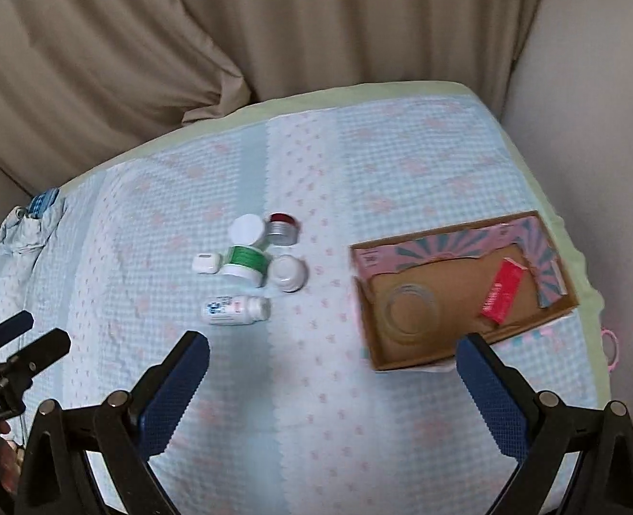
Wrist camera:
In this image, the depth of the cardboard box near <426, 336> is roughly 41 cm.
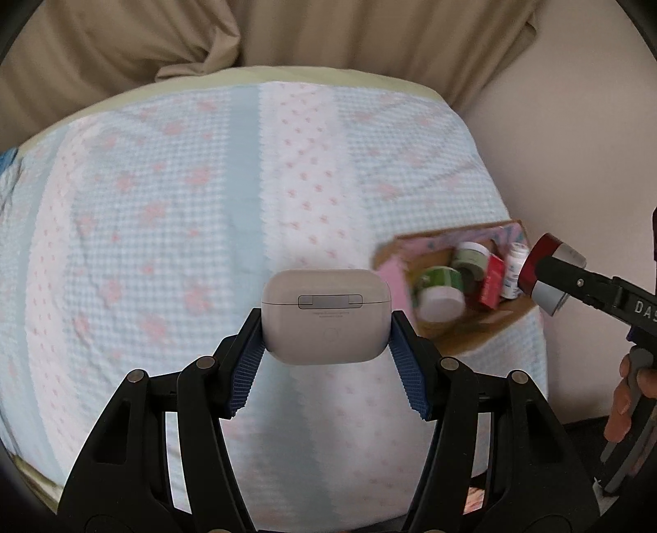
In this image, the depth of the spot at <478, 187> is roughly 51 cm.
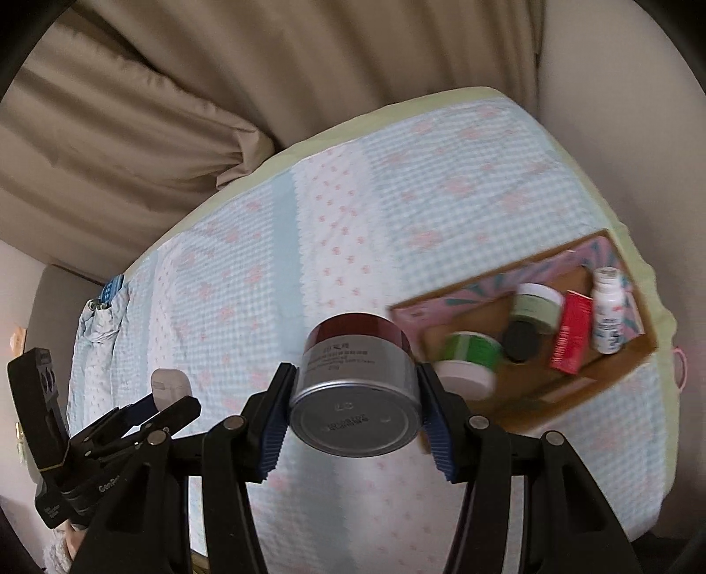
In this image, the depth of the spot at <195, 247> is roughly 66 cm.
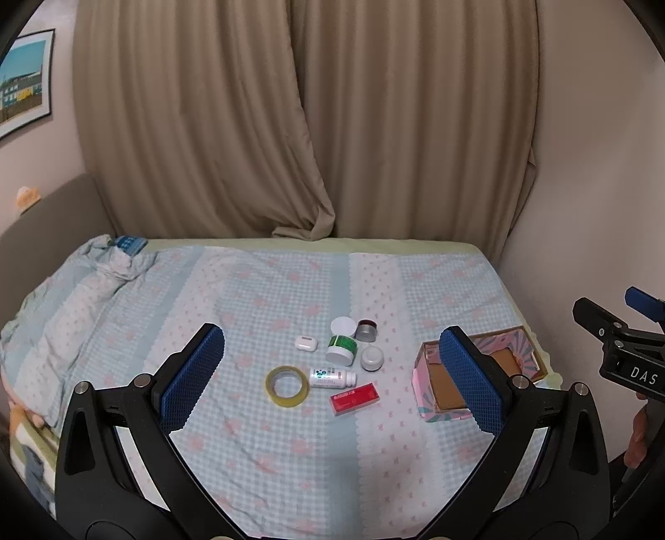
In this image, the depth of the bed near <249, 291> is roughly 88 cm.
